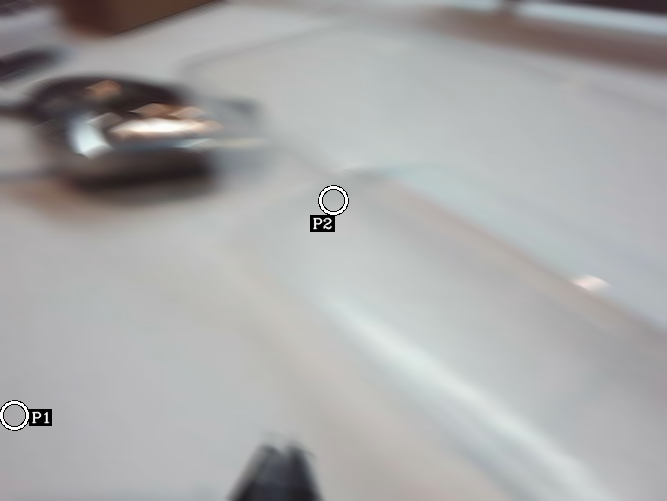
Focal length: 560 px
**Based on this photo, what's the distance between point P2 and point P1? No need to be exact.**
22 centimeters

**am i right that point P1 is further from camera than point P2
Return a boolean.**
False

